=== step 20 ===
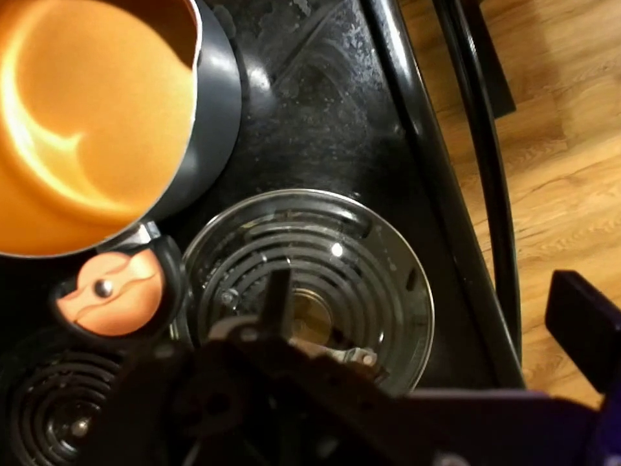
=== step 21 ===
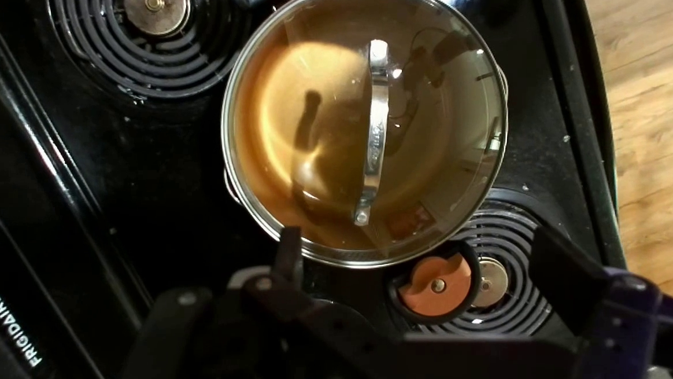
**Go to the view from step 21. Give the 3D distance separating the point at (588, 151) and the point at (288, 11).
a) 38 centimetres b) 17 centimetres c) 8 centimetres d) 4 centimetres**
a) 38 centimetres

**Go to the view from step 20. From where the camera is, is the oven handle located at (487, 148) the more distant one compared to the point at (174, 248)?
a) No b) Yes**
b) Yes

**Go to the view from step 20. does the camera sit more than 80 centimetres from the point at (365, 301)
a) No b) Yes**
a) No

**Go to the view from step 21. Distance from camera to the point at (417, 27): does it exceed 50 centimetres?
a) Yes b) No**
b) No

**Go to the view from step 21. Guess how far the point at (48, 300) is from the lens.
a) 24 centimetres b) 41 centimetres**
b) 41 centimetres

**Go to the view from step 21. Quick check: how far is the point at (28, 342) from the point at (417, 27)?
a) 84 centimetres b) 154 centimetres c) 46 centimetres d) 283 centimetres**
c) 46 centimetres

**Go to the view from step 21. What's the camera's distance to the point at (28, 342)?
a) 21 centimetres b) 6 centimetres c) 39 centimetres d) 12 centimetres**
c) 39 centimetres

